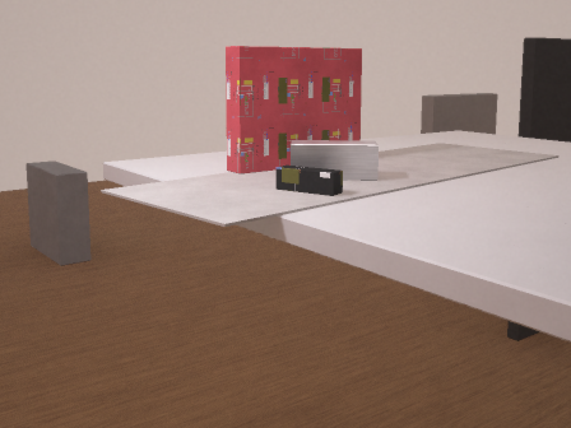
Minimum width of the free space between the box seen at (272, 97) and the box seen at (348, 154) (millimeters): 39 mm
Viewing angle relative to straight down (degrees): 77°
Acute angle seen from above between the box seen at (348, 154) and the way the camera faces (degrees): 88°
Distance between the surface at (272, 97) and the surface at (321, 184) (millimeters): 203 mm
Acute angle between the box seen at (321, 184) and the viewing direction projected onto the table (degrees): 57°
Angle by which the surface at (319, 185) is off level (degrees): 90°
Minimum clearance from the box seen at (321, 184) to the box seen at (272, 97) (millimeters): 109 mm
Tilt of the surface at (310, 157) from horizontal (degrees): 90°
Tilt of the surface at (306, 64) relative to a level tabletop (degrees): 90°
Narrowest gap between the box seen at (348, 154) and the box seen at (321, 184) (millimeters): 46 mm
